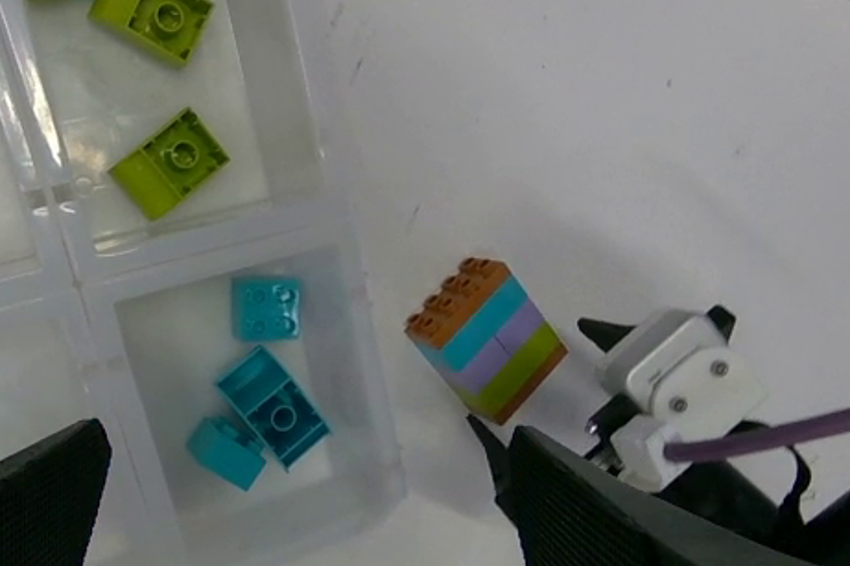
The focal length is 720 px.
<question>Suppose the picture is spun 180°: on which side of the small teal brick @ column 222, row 448 does the orange brick @ column 465, row 292 land, right or left?
[A] left
[B] right</question>
<answer>A</answer>
<question>Would a gripper moving from the orange brick @ column 465, row 292 to the small teal brick @ column 222, row 448 need to go rightward in the frame?
[A] no
[B] yes</question>
<answer>A</answer>
